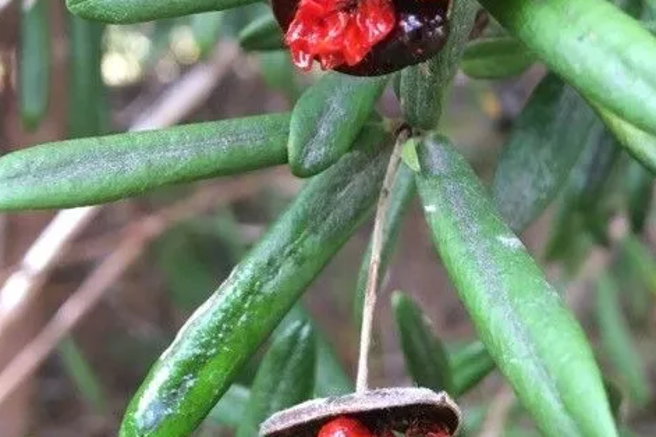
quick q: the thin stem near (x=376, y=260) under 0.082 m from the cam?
No
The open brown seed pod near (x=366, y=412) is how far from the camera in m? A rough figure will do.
0.14 m
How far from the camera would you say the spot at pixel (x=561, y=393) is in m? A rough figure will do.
0.13 m
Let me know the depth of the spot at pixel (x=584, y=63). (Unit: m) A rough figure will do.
0.12 m
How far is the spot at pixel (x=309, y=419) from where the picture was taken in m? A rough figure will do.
0.14 m
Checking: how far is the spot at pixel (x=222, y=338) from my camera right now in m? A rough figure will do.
0.14 m
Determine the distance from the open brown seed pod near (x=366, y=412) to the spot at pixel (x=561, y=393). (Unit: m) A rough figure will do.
0.02 m
